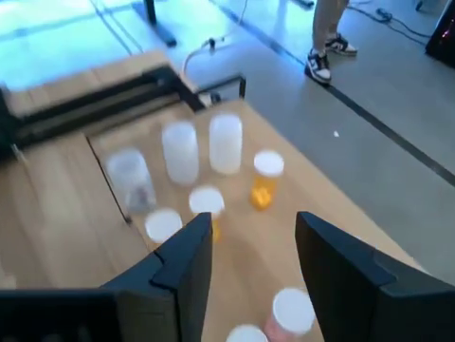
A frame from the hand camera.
> Does the TCP fall short of the white cap at (163,219) after 6 cm along its heading? Return a boolean.
true
> In this wrist-cam shot, is the white cap at (163,219) on the left or the right side of the fingers?
left
